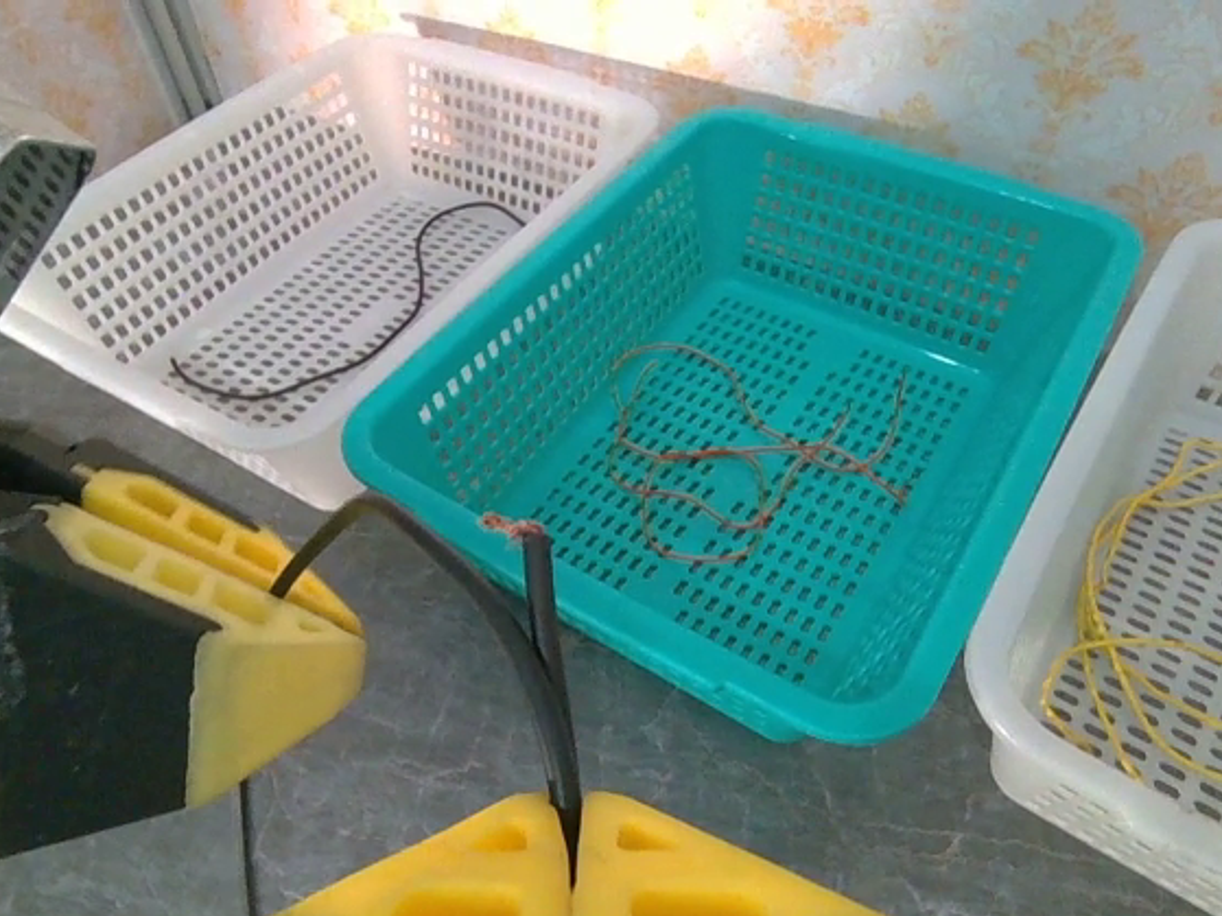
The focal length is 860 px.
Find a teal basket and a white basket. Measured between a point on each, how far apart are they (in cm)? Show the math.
Teal basket: at (836, 263), depth ≈ 53.4 cm
White basket: at (243, 252), depth ≈ 58.2 cm
Offset across the image ≈ 39.1 cm
Depth offset = 58.2 - 53.4 = 4.8 cm
Total distance = sqrt(offset across the image^2 + depth offset^2) = sqrt(39.1^2 + 4.8^2) = 39.4 cm
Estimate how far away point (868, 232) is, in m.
0.513
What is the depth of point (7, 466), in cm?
15.9
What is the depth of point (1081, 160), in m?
0.469
